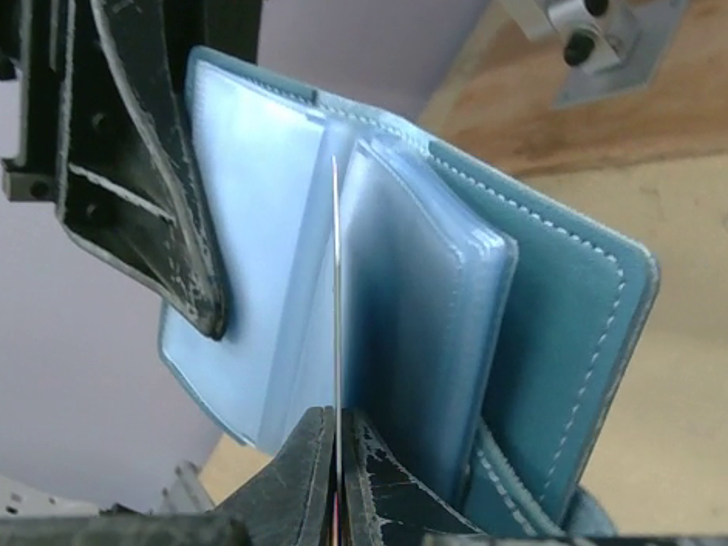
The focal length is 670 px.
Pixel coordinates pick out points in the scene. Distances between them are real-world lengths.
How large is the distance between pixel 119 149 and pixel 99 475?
2.092 ft

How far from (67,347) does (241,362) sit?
61.1 centimetres

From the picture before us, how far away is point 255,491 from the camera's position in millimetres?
91

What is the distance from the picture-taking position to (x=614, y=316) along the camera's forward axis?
0.336 ft

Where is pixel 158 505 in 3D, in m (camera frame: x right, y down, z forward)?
(-0.246, 0.277, 0.780)

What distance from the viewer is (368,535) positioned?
7.5cm

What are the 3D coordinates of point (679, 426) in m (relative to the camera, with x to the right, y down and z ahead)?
(0.164, 0.080, 0.349)

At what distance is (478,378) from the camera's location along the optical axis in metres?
0.115

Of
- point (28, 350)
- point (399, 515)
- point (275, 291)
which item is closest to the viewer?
point (399, 515)

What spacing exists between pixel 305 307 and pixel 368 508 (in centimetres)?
7.7

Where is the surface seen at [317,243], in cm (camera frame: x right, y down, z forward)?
(-1.1, -0.7, 15.3)

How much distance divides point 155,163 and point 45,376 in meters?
0.609

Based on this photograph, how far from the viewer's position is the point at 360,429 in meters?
0.124

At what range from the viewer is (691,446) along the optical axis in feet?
1.108

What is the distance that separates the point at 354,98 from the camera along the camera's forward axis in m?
0.832

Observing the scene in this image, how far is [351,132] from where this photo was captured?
0.144 meters

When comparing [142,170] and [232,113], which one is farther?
[142,170]

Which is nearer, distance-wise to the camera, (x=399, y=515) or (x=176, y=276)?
(x=399, y=515)

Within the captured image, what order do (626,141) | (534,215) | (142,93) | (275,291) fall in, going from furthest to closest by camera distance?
(626,141) → (142,93) → (275,291) → (534,215)

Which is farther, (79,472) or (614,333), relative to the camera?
(79,472)

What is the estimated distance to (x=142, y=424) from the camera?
2.494 feet

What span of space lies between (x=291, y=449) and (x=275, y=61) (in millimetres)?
733

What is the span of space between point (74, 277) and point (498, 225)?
0.679 meters
